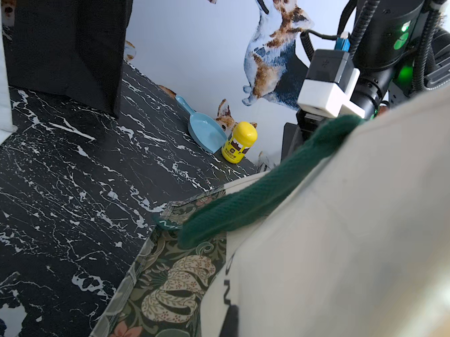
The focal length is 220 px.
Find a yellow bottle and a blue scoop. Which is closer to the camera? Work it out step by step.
Yellow bottle: at (239, 141), depth: about 66.4 cm
Blue scoop: at (206, 128), depth: about 74.3 cm
Comparison: 66.4 < 74.3
Closer to the camera: yellow bottle
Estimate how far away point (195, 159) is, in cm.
63.0
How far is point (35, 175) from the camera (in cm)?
37.3
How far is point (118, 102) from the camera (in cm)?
54.7
